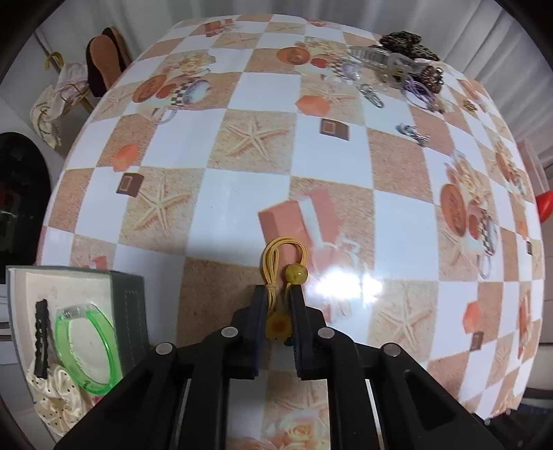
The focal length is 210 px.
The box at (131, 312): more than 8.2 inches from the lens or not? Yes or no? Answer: No.
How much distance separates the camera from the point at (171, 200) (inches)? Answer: Approx. 5.5 inches.
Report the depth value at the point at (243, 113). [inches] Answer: Approx. 6.4 inches.
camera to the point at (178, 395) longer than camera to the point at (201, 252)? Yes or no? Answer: No.
